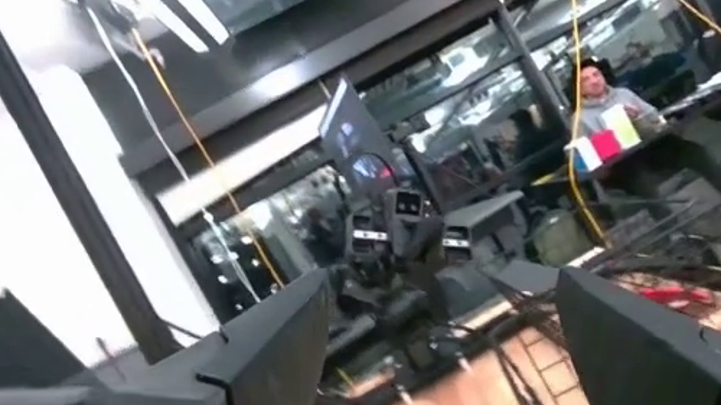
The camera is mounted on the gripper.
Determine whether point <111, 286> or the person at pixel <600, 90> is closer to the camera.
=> point <111, 286>
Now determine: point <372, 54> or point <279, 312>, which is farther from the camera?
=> point <372, 54>
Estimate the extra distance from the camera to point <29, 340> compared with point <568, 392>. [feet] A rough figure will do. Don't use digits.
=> eight feet
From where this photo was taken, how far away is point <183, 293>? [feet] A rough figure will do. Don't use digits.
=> twelve feet
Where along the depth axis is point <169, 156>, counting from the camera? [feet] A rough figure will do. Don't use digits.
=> twelve feet
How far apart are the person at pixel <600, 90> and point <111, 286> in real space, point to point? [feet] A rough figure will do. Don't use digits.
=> eleven feet
